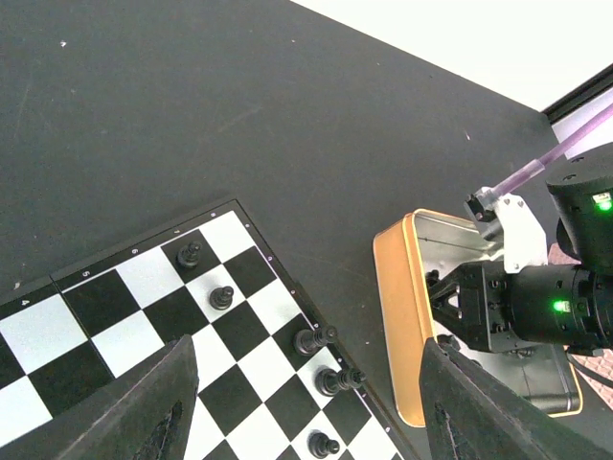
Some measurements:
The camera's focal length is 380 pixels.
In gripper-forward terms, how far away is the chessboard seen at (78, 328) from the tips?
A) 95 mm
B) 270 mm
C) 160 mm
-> A)
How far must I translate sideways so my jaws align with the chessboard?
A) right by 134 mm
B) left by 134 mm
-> B)
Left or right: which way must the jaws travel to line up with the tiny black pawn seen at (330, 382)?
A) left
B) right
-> B)
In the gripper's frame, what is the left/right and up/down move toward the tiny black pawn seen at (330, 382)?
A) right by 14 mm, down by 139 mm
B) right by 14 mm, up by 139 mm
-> A)
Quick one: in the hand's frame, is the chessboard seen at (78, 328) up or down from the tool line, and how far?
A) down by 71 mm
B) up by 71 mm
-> A)
